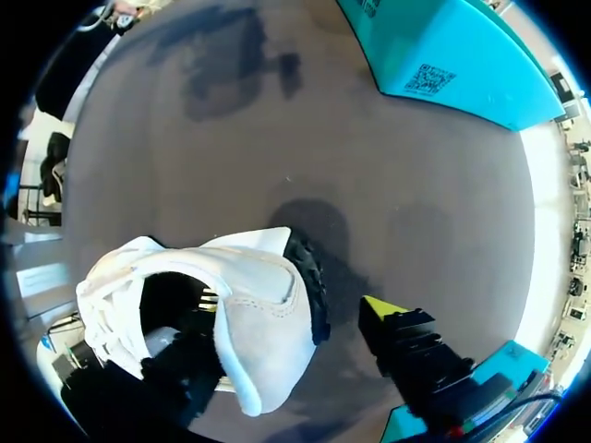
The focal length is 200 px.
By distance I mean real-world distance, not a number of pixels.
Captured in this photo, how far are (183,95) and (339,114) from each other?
0.590 feet

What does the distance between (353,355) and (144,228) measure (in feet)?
0.84

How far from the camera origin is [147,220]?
0.507ft

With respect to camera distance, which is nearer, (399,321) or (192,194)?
(399,321)

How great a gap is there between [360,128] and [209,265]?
16.1cm

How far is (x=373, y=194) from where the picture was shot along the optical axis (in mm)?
158

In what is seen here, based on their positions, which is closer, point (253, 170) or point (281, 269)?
point (281, 269)

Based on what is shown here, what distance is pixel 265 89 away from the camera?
0.15m

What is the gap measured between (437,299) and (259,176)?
0.21m

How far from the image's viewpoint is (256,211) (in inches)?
6.18

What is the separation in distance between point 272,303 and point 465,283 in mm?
220

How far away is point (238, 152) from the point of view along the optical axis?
155mm

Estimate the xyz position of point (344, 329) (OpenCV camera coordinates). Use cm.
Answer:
(3.4, 9.5, 16.2)

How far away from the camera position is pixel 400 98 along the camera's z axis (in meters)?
0.15

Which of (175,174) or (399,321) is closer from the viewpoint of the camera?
(399,321)

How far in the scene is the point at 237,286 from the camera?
0.218 feet

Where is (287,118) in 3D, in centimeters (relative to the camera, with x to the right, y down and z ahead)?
(-1.9, -9.7, 15.5)

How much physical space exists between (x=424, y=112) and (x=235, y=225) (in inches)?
8.85

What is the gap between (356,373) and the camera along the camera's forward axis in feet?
0.54

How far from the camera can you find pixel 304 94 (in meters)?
0.15

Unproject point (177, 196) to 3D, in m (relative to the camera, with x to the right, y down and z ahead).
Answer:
(-0.125, -0.030, 0.155)
